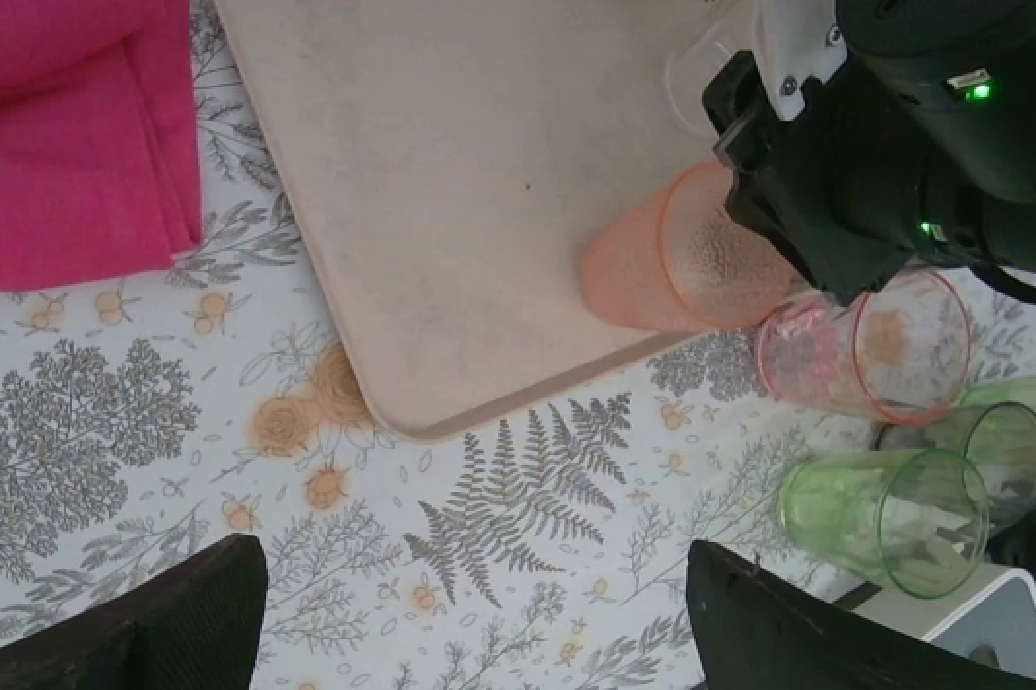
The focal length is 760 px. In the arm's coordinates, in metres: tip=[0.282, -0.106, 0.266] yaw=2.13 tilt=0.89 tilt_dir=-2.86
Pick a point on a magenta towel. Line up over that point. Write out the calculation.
Magenta towel: at (28, 125)
Going straight down, the gripper lands at: (320, 481)
Gap right in the picture: about -0.127 m
Gap up in the picture: about 0.156 m
Picture right, in the arm's axes = (cos(yaw), sin(yaw)) = (cos(2.13), sin(2.13)) = (-0.531, 0.848)
Picture up, in the arm's axes = (-sin(yaw), cos(yaw)) = (-0.848, -0.531)
Move = gap right * picture right + gap up * picture up = -0.127 * (-0.531, 0.848) + 0.156 * (-0.848, -0.531) = (-0.065, -0.191) m
Goal = tip + move = (0.282, -0.106) + (-0.065, -0.191) = (0.217, -0.297) m
Distance to move = sqrt((-0.065)^2 + (-0.191)^2) = 0.202 m
Already lined up (within 0.02 m)? 0.202 >= 0.02, so no
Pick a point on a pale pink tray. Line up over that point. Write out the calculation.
Pale pink tray: at (459, 135)
Going straight down, the gripper lands at: (320, 481)
Gap right in the picture: about 0.074 m
Gap up in the picture: about 0.184 m
Picture right, in the arm's axes = (cos(yaw), sin(yaw)) = (cos(2.13), sin(2.13)) = (-0.531, 0.848)
Picture up, in the arm's axes = (-sin(yaw), cos(yaw)) = (-0.848, -0.531)
Move = gap right * picture right + gap up * picture up = 0.074 * (-0.531, 0.848) + 0.184 * (-0.848, -0.531) = (-0.195, -0.035) m
Goal = tip + move = (0.282, -0.106) + (-0.195, -0.035) = (0.087, -0.141) m
Distance to move = sqrt((-0.195)^2 + (-0.035)^2) = 0.198 m
Already lined up (within 0.02 m)? 0.198 >= 0.02, so no
